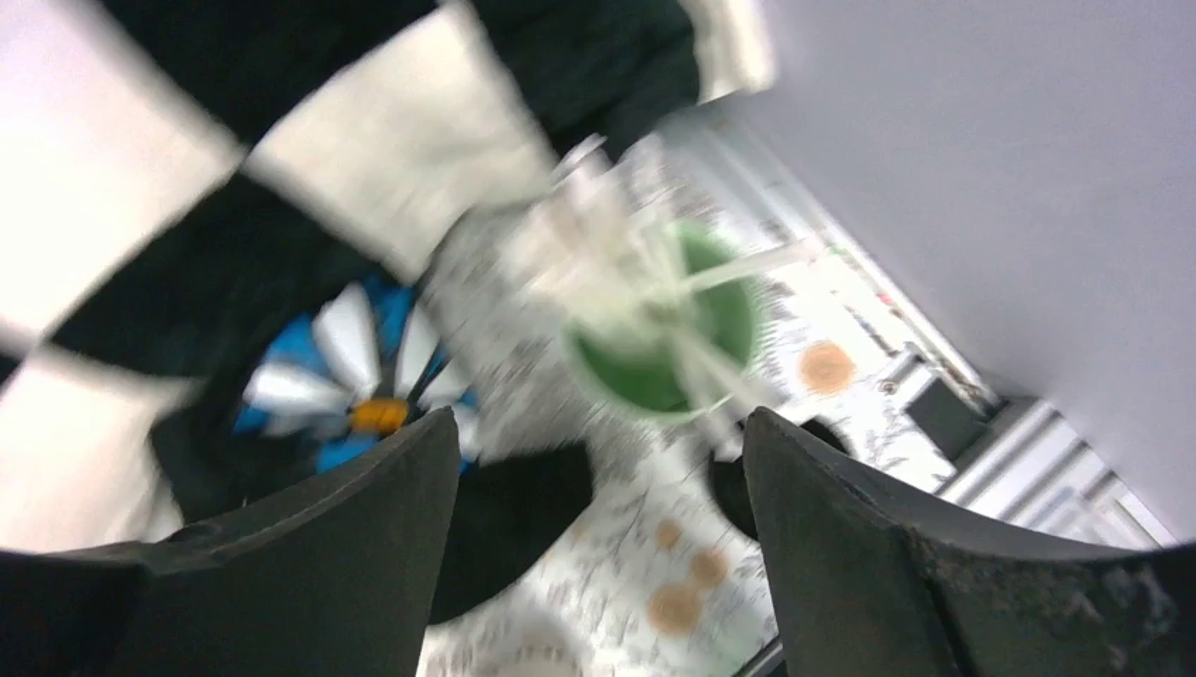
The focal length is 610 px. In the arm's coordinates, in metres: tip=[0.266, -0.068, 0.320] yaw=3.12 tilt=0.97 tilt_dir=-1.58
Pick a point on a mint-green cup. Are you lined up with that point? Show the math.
Mint-green cup: at (633, 384)
Where the gripper would land if lowered vertically: (609, 411)
Gap right in the picture ≈ 0.014 m
Gap up in the picture ≈ 0.014 m
Picture right, in the arm's axes = (cos(yaw), sin(yaw)) = (cos(3.12), sin(3.12)) = (-1.000, 0.022)
Picture up, in the arm's axes = (-sin(yaw), cos(yaw)) = (-0.022, -1.000)
Move = gap right × picture right + gap up × picture up = 0.014 × (-1.000, 0.022) + 0.014 × (-0.022, -1.000) = (-0.014, -0.014) m
Target = tip + move = (0.266, -0.068) + (-0.014, -0.014) = (0.252, -0.082) m
Distance to move = √((-0.014)² + (-0.014)²) = 0.01980 m
Lined up (within 0.02 m)? 0.01980 < 0.02, so yes
